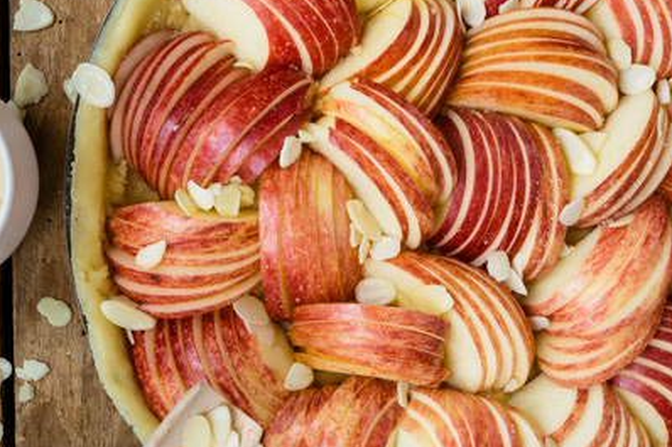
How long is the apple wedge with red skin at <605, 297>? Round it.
7 centimeters
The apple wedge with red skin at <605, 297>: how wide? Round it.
4 centimeters
